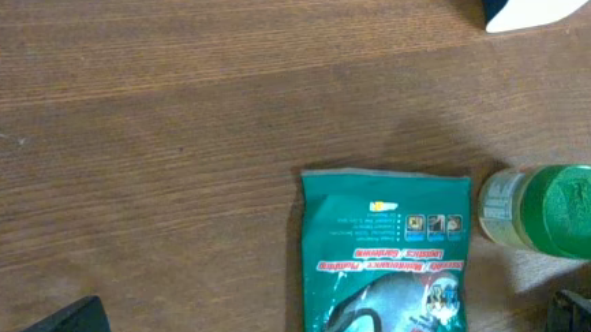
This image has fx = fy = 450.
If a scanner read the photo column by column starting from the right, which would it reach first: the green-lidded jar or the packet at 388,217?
the green-lidded jar
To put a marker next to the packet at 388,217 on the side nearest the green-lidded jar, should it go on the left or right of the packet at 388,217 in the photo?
right
